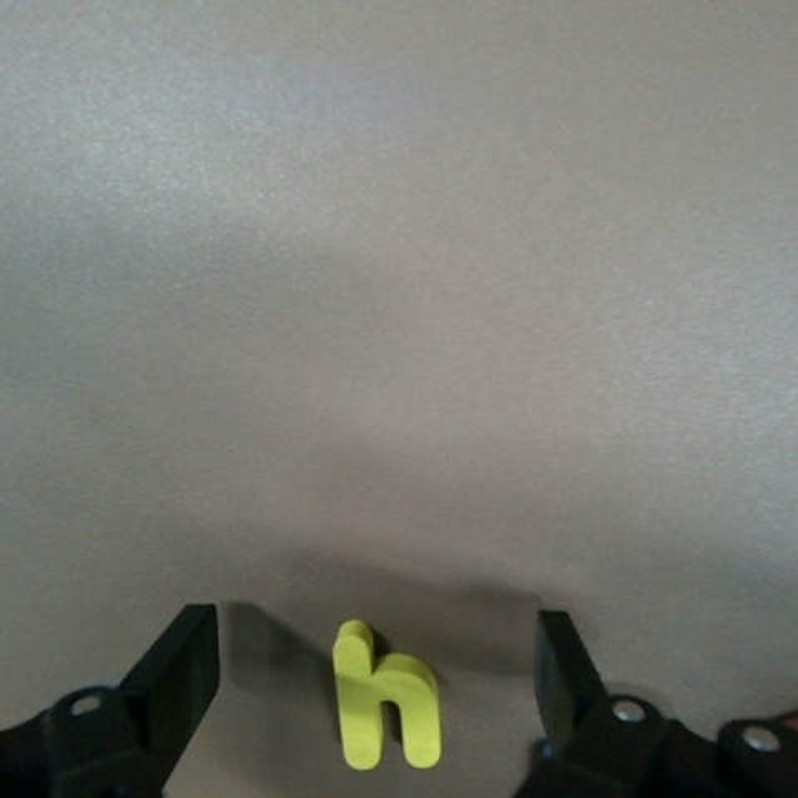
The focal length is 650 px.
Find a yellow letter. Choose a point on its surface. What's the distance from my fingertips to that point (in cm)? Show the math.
Where the fingertips would meet: pixel (377, 649), depth ≈ 16.4 cm
Yellow letter: pixel (399, 680), depth ≈ 14.9 cm
Ahead = object depth - fingertip depth = 14.9 - 16.4 = -1.5 cm
Right of the fingertips ≈ 0.6 cm
Down from the fingertips ≈ 0.1 cm
Straight-line distance = sqrt(ahead^2 + right^2 + down^2) = sqrt((-1.5)^2 + 0.6^2 + 0.1^2) = 1.6 cm
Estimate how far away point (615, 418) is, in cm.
14.7
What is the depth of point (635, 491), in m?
0.149
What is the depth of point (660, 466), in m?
0.148
